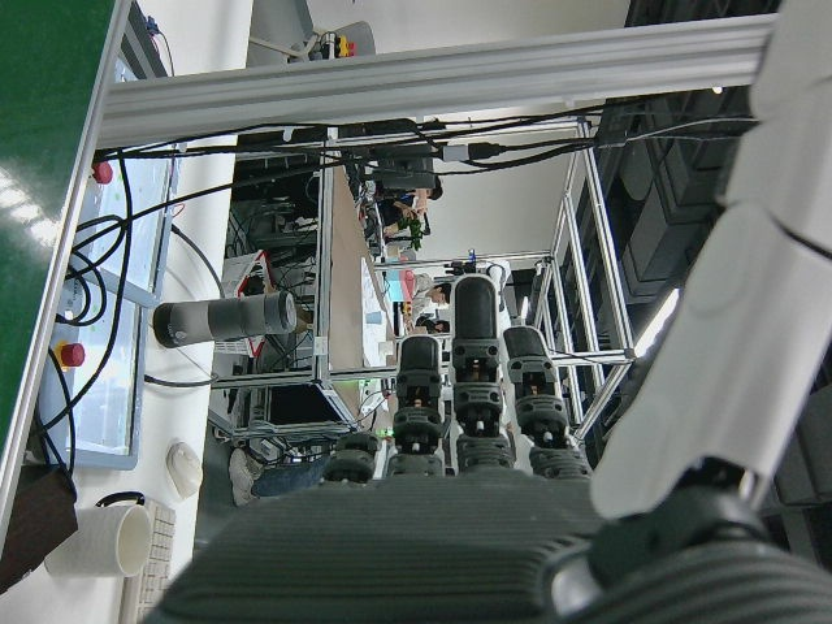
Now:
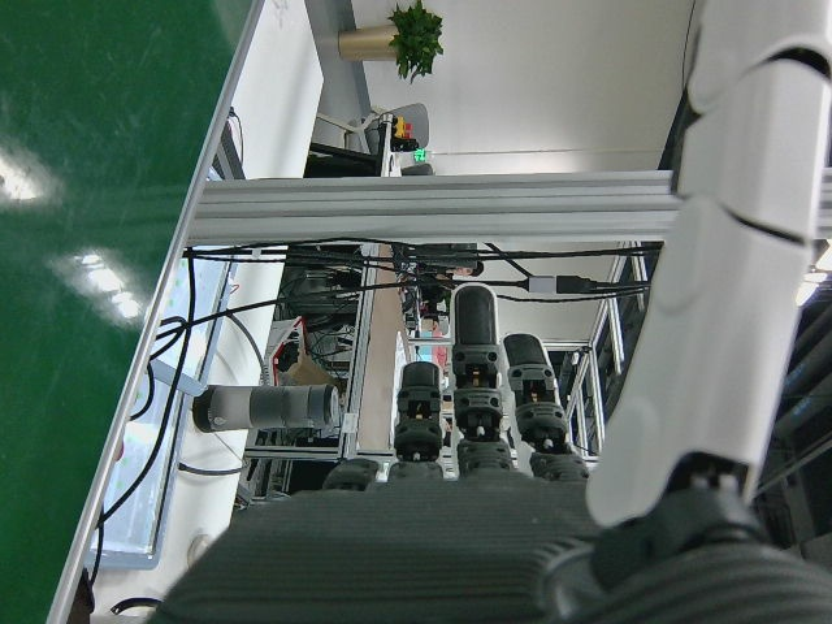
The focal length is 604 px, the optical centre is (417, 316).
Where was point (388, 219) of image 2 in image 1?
[304, 101]
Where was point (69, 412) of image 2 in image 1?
[4, 255]
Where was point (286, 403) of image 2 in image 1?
[244, 312]
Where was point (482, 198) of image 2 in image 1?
[391, 73]
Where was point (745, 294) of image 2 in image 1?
moved
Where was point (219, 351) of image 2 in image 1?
[171, 269]
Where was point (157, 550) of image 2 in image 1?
[134, 453]
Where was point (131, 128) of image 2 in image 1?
[28, 1]
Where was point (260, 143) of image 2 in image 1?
[191, 61]
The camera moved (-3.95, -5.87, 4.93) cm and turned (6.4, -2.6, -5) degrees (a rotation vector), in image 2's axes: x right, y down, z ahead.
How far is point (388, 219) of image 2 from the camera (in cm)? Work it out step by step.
Same point in image 1: (304, 101)
Lens distortion: small
Corrected for the turn = (304, 101) rotated by (-6.4, 2.6, 5) degrees = (351, 168)
Shift in y = 168 − 219 = -51 px
Pixels from centre = 168 − 316 = -148 px
Depth = (focal length × move down − pixels from centre × move ahead) / shift = (604 × (-5.87) − (-148) × 4.93) / (-51) = (-3545.48 − (-729.64)) / (-51) = -2815.84 / (-51) = 55.2 cm
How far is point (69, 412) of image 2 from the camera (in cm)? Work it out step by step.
Same point in image 1: (4, 255)
Lens distortion: small
Corrected for the turn = (4, 255) rotated by (-6.4, 2.6, 5) degrees = (50, 290)
Shift in y = 290 − 412 = -122 px
Pixels from centre = 290 − 316 = -26 px
Depth = (focal length × move down − pixels from centre × move ahead) / shift = (604 × (-5.87) − (-26) × 4.93) / (-122) = (-3545.48 − (-128.18)) / (-122) = -3417.3 / (-122) = 28.0 cm
